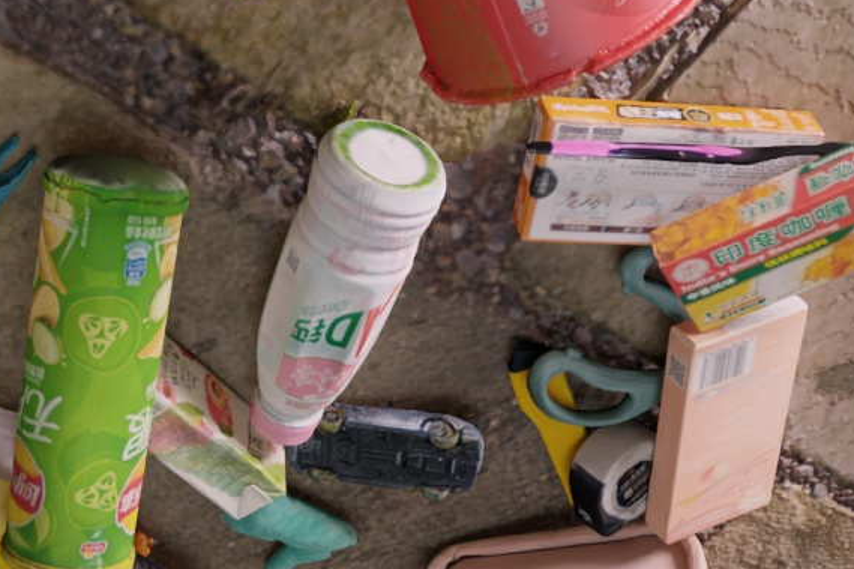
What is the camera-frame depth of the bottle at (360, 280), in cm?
74.4
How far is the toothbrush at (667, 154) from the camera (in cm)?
70.6
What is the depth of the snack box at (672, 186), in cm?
73.7
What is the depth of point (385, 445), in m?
0.829
